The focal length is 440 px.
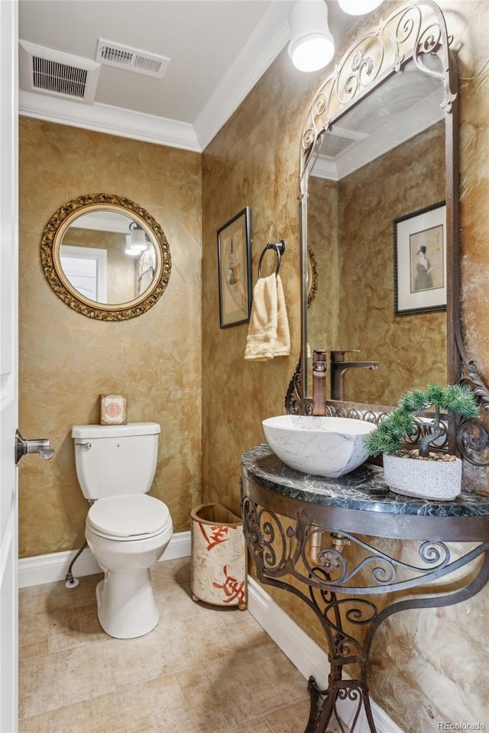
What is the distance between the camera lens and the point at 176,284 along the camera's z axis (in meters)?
2.71

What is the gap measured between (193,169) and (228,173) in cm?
51

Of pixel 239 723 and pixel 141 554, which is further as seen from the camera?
pixel 141 554

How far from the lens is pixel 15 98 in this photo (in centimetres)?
93

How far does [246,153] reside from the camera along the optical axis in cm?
213

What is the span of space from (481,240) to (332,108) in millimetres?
786

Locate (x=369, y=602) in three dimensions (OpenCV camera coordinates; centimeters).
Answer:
(34, 64, 120)

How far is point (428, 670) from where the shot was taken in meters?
1.14

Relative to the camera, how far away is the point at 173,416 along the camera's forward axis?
2.69 meters

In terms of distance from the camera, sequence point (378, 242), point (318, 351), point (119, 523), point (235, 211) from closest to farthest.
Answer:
point (378, 242) < point (318, 351) < point (119, 523) < point (235, 211)

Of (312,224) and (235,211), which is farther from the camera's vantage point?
(235,211)

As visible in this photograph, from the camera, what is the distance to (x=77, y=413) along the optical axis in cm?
246

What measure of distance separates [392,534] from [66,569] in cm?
210

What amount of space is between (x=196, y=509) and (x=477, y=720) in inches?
58.5

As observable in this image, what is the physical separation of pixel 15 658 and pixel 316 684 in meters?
1.08

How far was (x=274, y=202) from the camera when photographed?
74.4 inches

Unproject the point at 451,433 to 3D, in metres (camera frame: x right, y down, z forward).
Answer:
(0.50, 0.16, 1.07)

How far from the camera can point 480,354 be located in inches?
40.1

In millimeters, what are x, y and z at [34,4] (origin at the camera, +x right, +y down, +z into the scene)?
(-844, -1453, 1771)

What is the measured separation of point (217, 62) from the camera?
211 cm

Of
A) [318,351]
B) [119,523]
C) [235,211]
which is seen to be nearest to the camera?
[318,351]

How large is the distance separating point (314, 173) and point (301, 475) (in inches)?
42.3

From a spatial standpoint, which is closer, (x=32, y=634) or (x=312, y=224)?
(x=312, y=224)
